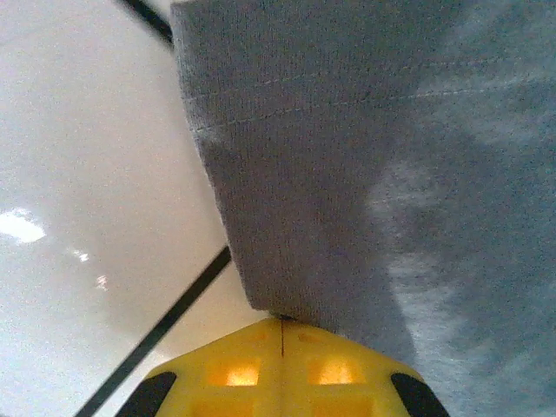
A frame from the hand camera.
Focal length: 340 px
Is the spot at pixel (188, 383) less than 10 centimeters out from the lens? Yes.
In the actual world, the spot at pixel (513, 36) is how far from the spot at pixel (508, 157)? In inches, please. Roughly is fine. Approx. 1 inch.
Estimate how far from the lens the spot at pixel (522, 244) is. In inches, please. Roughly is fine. Approx. 4 inches.
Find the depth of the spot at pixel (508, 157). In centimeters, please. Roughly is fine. Approx. 9 centimeters.
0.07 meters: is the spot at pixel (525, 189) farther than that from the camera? Yes.
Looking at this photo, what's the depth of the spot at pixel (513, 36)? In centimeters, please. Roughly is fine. Approx. 8 centimeters.
